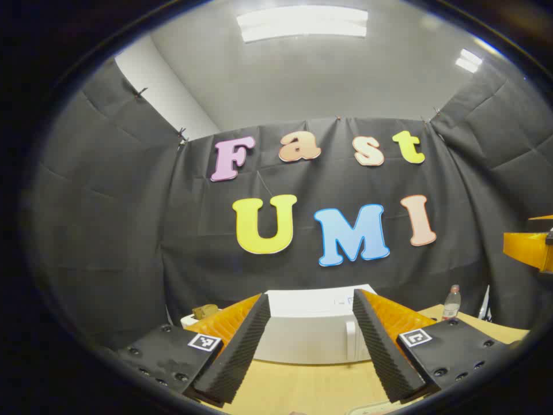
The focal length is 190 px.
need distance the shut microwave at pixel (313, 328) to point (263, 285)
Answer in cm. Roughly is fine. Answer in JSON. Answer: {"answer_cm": 48}
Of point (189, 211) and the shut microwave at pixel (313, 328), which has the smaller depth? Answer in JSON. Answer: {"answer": "shut microwave at pixel (313, 328)"}
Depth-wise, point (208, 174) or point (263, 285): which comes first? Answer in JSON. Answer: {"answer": "point (263, 285)"}
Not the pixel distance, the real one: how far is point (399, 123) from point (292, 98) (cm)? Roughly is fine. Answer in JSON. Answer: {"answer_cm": 170}
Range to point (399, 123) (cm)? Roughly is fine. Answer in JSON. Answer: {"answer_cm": 107}
